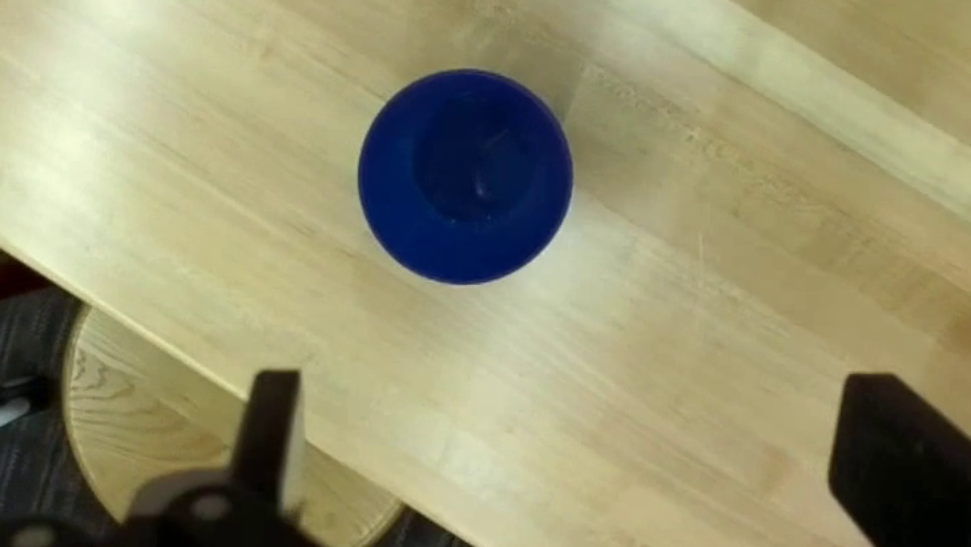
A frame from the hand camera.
Looking at the blue cup, how wide is it (mm)? Format: JSON
Answer: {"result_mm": 81}
